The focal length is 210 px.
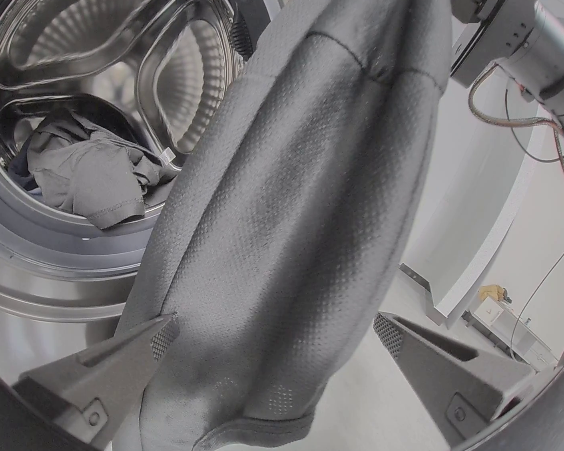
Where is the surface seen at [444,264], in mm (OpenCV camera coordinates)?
(1824, 464, 1972)

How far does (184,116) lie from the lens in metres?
0.40

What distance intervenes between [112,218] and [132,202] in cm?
2.8

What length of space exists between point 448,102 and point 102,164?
2.92 metres

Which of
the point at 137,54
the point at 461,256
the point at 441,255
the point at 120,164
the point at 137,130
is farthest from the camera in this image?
the point at 441,255

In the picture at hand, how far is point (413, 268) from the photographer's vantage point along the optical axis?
2.22 meters

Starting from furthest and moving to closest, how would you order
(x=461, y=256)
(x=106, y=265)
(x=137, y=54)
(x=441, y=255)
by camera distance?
(x=441, y=255) → (x=461, y=256) → (x=137, y=54) → (x=106, y=265)

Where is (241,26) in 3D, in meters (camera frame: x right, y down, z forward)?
(-0.040, -0.206, 0.156)

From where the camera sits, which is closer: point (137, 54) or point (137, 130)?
point (137, 54)

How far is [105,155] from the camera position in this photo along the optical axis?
0.19 m

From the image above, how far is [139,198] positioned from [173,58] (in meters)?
0.32

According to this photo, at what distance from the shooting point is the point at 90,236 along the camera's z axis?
0.547 ft

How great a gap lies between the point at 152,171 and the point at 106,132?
0.409ft

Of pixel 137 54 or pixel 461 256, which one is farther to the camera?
pixel 461 256

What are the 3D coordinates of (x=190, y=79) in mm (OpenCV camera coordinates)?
(-193, -308, 351)

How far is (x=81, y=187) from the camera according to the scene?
166 millimetres

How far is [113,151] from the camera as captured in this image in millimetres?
206

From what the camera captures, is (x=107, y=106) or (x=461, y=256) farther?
(x=461, y=256)

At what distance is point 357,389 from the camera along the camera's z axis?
0.54 meters

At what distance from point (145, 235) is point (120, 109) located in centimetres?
27.6

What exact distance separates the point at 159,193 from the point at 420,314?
71.96 inches

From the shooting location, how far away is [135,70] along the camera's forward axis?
0.837 ft

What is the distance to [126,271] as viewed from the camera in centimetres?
17.8
